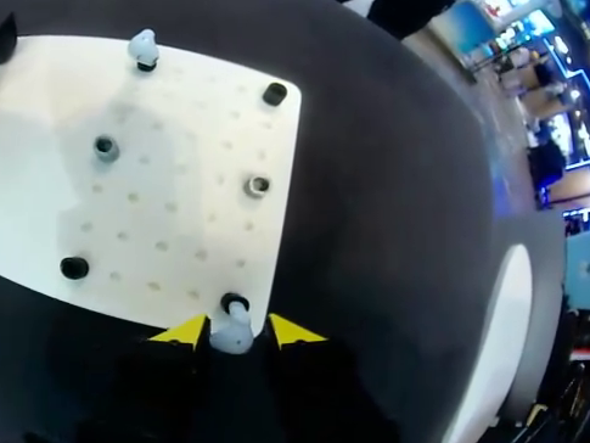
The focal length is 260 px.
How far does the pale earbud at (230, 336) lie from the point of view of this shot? about 0.089 m
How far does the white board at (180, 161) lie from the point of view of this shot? about 0.118 m
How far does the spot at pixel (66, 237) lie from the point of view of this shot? about 0.087 m
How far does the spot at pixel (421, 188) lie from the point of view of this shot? about 0.211 m
